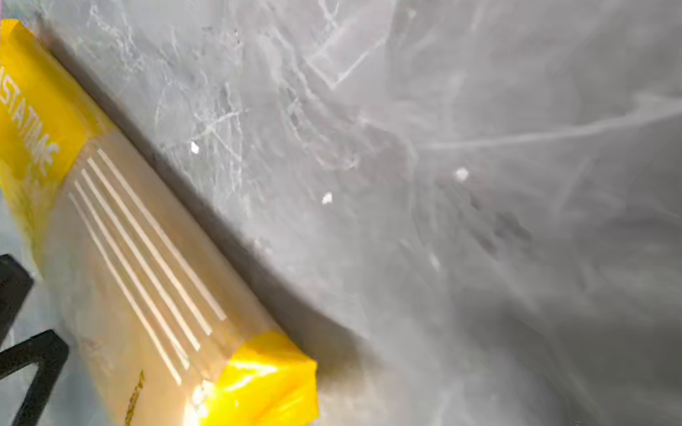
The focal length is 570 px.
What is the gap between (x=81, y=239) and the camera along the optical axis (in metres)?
0.209

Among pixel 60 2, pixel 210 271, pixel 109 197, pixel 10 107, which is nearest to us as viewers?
pixel 210 271

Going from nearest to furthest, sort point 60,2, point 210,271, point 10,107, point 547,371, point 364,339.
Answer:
point 547,371 → point 364,339 → point 210,271 → point 10,107 → point 60,2

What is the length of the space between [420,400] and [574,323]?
0.126ft

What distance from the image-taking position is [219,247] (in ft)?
0.630

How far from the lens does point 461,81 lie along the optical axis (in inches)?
5.49

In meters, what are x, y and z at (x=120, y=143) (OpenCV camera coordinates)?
(-0.093, -0.028, 0.226)

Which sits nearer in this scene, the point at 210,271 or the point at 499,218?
the point at 499,218

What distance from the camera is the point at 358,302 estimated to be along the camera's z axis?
15.3 centimetres

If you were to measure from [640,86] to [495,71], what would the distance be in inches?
1.07

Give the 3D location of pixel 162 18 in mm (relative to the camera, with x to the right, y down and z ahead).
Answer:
(-75, -77, 227)

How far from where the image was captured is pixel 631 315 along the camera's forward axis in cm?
11.5

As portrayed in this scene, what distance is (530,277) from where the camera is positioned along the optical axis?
127 mm

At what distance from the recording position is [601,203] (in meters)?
0.120

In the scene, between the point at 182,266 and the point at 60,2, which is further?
the point at 60,2

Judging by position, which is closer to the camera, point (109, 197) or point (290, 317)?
point (290, 317)

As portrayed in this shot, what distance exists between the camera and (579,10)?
124 mm

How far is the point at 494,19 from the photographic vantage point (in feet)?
0.443

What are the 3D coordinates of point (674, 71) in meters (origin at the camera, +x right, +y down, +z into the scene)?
(0.055, -0.023, 0.114)

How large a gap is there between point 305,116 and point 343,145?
18 millimetres

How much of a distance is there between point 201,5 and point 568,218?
148mm

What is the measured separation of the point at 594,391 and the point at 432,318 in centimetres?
3.4

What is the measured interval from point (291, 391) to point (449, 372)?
40mm
